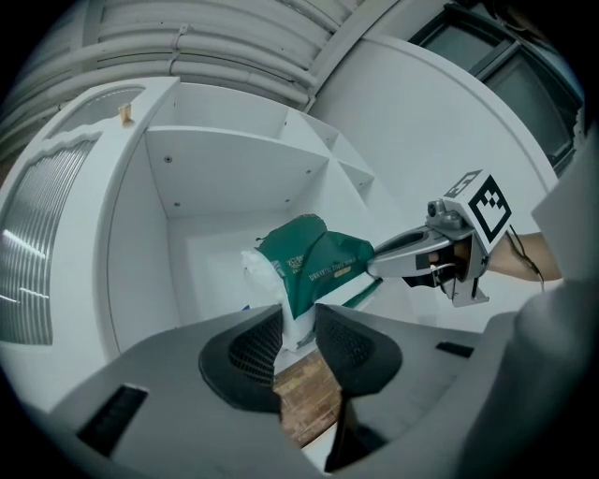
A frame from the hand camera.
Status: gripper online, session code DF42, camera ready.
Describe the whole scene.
A white cabinet with open compartments and a ribbed glass door stands against a pale wall, under a ceiling with white pipes. On the right, a person's arm is behind a grey gripper device carrying a black and white marker cube, and its jaws reach a green package. The dark jaws of the gripper carrying the camera are at the bottom.

How far is the surface at column 228, row 214 from where the picture was taken? Tell me briefly.
Its depth is about 0.386 m.

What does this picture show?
A wide-angle view from a gripper shows a white cabinet and a second gripper holding a green package.

So how far away from us is the shelf at pixel column 235, row 169 in this picture? Tell me briefly.
It's about 0.265 m away.

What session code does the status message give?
The session code is DF42.

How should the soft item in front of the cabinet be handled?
Grip it gently, without crushing it.

